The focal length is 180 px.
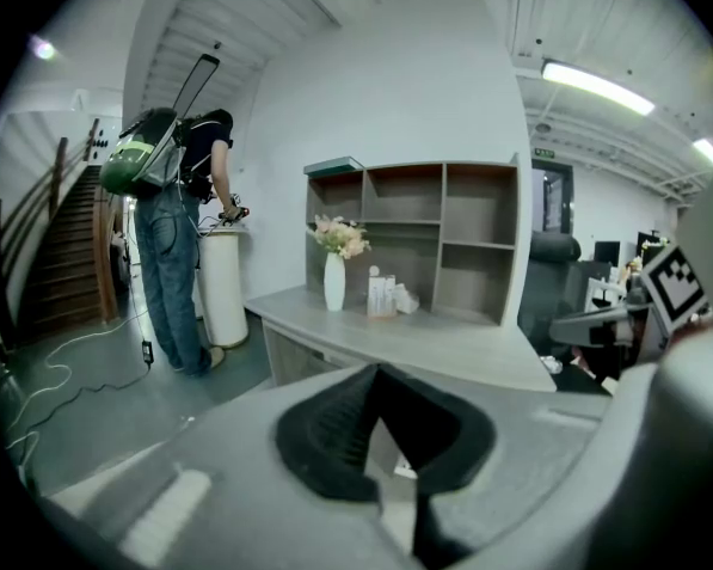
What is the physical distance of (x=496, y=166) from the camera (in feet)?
1.389

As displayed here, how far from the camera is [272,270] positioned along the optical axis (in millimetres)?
1204

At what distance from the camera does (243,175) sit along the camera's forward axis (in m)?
1.220

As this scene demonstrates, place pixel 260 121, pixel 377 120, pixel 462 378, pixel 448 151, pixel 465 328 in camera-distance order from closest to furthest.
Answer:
pixel 462 378 → pixel 465 328 → pixel 448 151 → pixel 377 120 → pixel 260 121

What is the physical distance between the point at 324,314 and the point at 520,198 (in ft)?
2.475

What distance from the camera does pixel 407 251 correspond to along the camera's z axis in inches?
29.11

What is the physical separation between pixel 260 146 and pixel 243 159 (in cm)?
26.9

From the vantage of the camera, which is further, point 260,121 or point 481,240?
point 260,121

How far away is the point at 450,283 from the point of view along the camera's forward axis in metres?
0.679

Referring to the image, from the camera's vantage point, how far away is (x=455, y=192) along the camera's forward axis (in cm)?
59.0

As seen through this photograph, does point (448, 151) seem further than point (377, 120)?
No

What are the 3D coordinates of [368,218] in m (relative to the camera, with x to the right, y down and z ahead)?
(0.047, -0.270, 0.697)

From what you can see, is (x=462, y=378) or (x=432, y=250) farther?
(x=432, y=250)

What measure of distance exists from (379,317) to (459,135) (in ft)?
2.591

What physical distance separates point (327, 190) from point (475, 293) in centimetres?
85.2

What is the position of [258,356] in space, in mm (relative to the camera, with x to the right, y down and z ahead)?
(-586, 430, 984)

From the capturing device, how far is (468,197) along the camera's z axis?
22.49 inches

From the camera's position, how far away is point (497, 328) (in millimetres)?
500

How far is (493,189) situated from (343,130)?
2.543 ft

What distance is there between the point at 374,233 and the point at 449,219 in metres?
0.326

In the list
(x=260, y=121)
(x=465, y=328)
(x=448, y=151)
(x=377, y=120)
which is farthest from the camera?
(x=260, y=121)

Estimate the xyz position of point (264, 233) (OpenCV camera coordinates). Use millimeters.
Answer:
(-654, -356, 1182)

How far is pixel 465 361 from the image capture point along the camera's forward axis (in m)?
0.359
